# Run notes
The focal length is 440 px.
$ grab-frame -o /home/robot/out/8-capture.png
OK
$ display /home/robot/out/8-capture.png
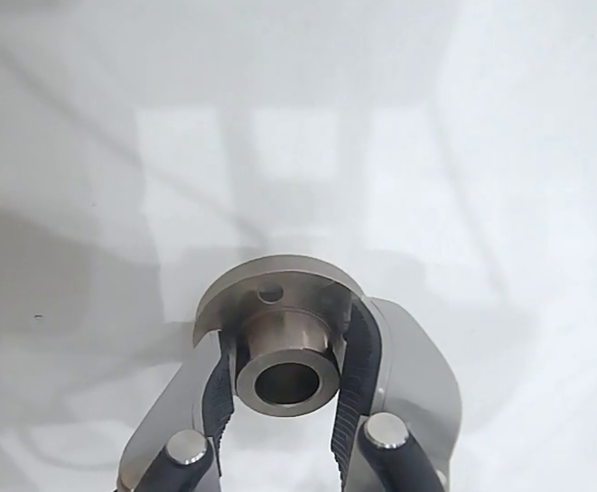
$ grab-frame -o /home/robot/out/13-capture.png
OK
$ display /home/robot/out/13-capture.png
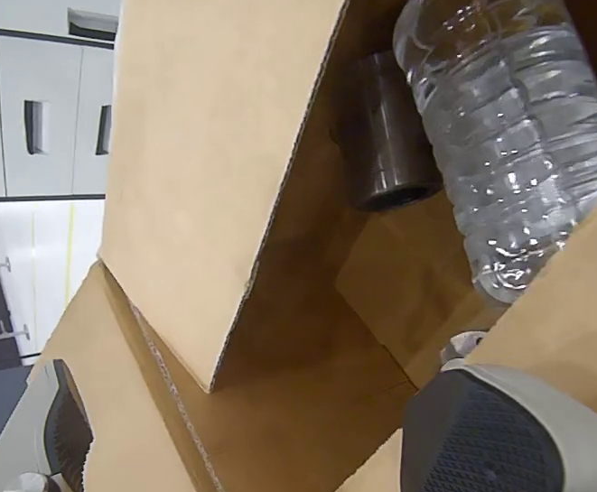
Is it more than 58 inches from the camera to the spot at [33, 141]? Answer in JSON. {"value": false}
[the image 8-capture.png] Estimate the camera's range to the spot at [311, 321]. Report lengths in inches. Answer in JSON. {"value_in": 5.3}
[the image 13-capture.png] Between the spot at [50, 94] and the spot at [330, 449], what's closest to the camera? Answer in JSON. {"value": "spot at [330, 449]"}
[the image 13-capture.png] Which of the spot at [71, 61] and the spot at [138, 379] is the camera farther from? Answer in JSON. {"value": "spot at [71, 61]"}
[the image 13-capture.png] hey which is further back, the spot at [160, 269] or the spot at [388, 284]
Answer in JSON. {"value": "spot at [388, 284]"}
